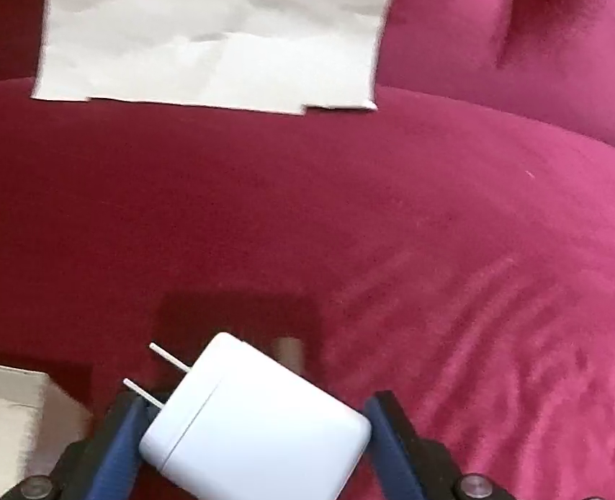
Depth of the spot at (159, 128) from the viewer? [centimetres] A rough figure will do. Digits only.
34
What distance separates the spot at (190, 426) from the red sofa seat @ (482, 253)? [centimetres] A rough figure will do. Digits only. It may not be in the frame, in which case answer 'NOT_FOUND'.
27
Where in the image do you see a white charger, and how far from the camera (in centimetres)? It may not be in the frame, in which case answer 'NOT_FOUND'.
(256, 452), 10 cm
